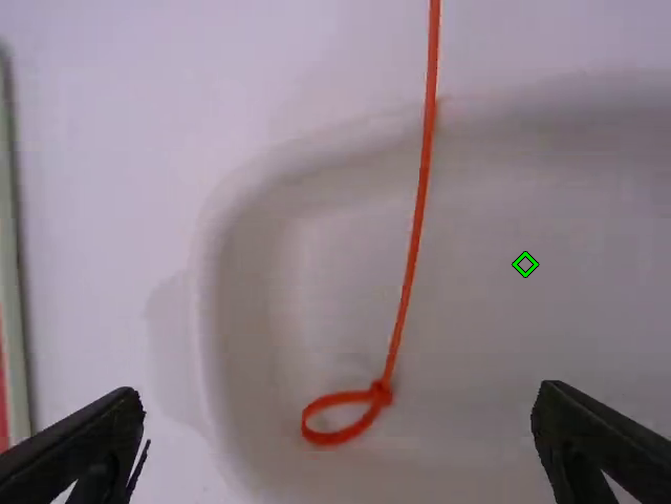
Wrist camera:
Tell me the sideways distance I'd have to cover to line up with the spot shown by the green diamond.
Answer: Right 7.1 cm
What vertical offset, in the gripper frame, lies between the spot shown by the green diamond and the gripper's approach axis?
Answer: Up 0.2 cm
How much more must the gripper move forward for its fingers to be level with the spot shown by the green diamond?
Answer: About 7.0 cm
